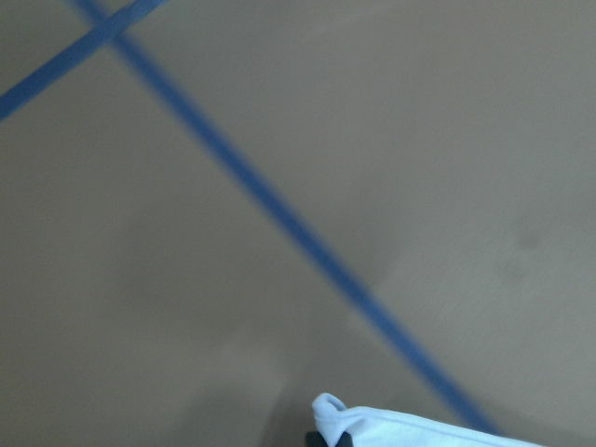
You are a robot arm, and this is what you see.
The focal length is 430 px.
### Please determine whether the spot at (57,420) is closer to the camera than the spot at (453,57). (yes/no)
Yes

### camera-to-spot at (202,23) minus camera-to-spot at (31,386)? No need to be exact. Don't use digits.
Four centimetres

